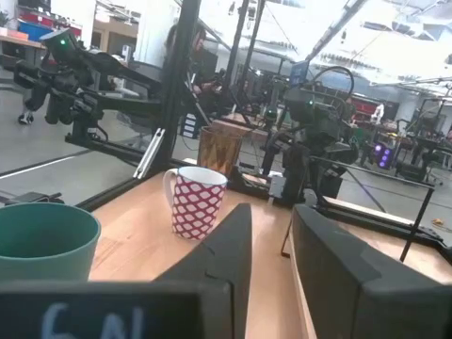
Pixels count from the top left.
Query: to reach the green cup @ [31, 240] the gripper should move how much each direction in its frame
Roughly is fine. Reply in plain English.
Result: 0.19 metres to the left, 0.10 metres down and 0.13 metres forward from the fingertips.
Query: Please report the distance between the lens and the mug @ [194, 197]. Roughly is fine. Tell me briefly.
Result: The camera is 0.48 metres from the mug @ [194, 197].
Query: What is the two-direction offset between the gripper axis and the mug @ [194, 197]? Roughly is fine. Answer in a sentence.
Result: The gripper should go 0.08 metres to the left and 0.15 metres down.
